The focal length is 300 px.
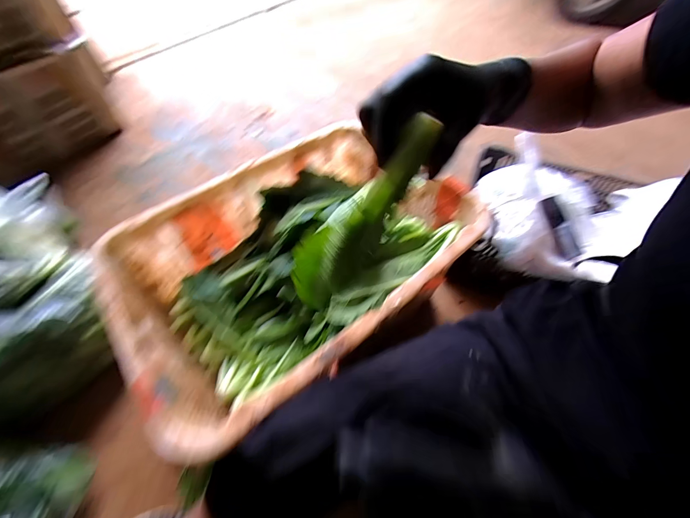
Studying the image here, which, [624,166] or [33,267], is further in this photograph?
[624,166]

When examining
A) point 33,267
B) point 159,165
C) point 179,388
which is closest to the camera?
point 179,388

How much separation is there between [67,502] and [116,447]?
12.3 centimetres

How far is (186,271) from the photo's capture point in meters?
0.755

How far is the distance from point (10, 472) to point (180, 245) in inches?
20.68

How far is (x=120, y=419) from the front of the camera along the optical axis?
0.729 meters

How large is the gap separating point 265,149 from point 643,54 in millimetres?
1472

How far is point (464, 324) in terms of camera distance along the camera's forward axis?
0.441 meters

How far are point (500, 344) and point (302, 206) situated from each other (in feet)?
1.689

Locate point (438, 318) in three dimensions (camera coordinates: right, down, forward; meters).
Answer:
(0.270, 0.173, 0.866)

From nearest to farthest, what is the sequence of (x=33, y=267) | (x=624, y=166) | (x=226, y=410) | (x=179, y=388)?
1. (x=179, y=388)
2. (x=226, y=410)
3. (x=33, y=267)
4. (x=624, y=166)

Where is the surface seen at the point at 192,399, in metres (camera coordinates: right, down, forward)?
(-0.253, 0.233, 0.494)

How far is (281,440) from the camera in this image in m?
0.359

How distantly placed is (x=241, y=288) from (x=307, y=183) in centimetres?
32.2

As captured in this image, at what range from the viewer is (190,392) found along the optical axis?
50.6 centimetres

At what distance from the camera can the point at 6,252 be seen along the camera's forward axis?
676mm

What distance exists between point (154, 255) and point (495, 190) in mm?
862

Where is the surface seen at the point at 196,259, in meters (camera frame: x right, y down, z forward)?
(-0.376, 0.001, 0.754)

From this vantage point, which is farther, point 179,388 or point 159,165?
point 159,165

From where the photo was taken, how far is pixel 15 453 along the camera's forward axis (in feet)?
1.988

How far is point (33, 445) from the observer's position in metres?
0.635

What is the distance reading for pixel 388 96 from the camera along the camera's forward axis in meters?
0.197

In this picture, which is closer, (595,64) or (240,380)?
(595,64)
